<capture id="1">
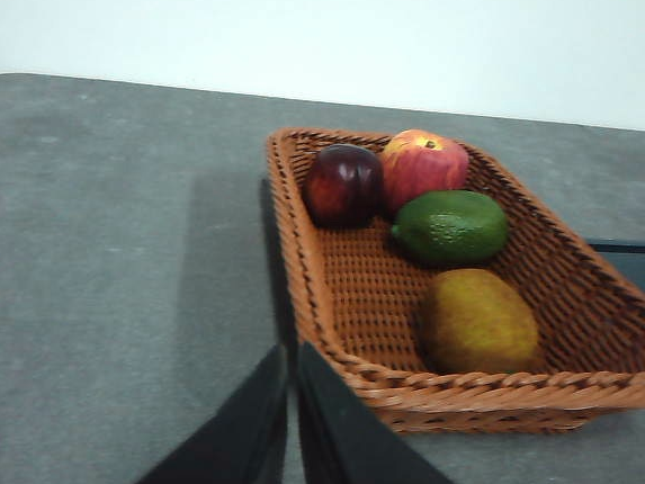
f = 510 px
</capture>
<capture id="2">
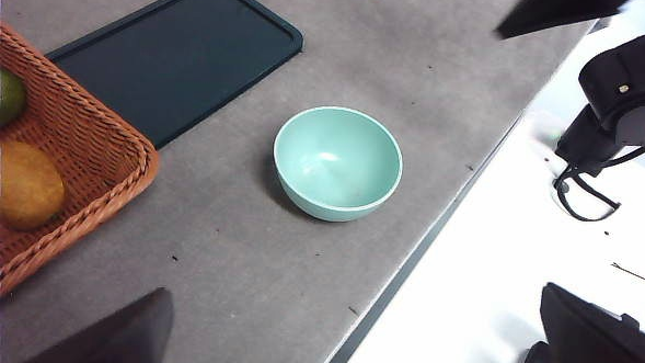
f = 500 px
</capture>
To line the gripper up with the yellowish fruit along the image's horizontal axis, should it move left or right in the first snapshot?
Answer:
right
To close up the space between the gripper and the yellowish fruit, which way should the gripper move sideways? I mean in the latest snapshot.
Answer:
left
